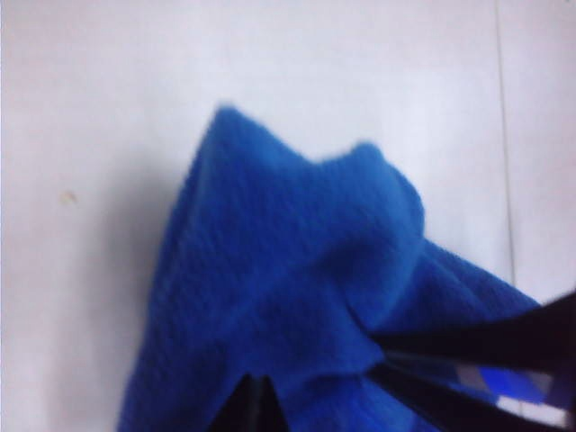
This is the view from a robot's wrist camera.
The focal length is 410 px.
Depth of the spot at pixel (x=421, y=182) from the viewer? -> Around 205 mm
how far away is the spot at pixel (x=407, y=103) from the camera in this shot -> Around 197 mm
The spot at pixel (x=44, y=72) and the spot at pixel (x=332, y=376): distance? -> Around 135 mm
